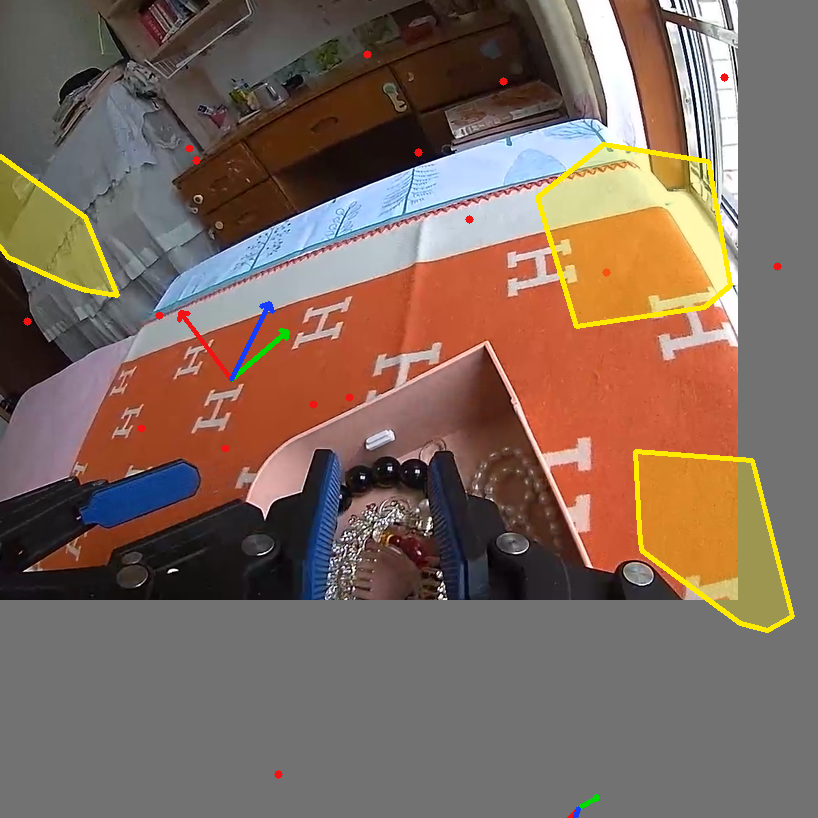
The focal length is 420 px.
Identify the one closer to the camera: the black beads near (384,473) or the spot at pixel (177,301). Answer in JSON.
{"estimate": "black beads near (384,473)"}

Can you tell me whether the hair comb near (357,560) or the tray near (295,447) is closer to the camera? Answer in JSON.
{"estimate": "hair comb"}

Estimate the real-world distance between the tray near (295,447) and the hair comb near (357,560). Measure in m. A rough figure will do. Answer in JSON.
{"estimate_m": 0.06}

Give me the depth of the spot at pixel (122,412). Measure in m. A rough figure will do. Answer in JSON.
{"estimate_m": 0.43}

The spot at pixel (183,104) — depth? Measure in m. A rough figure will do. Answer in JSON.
{"estimate_m": 1.51}

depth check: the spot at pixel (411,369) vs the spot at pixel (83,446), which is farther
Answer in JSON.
{"estimate": "spot at pixel (83,446)"}

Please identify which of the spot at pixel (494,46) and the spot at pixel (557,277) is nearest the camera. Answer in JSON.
{"estimate": "spot at pixel (557,277)"}

